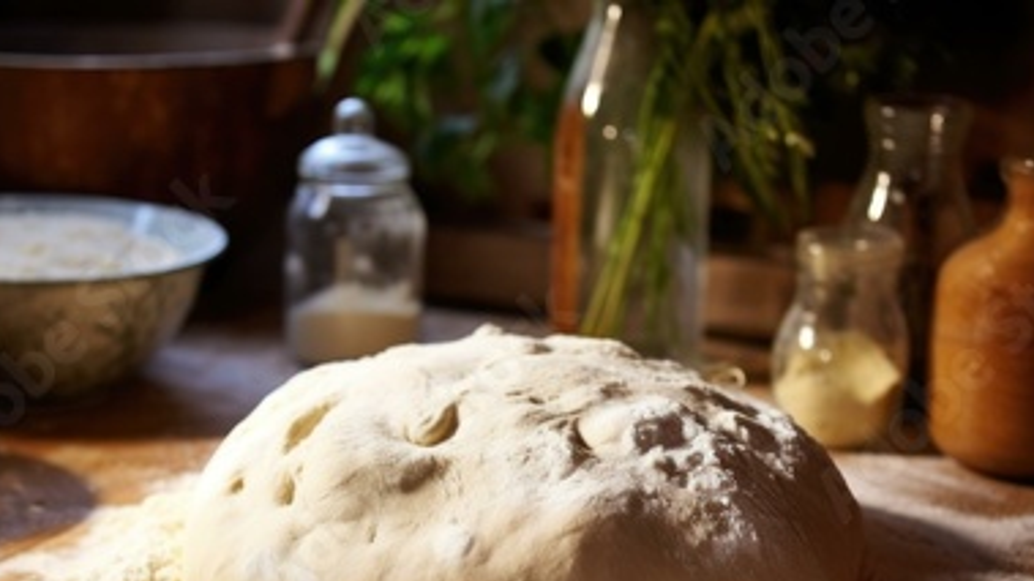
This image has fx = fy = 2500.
Of the raw dough and the small glass container @ (353,244), the camera is closer to the raw dough.
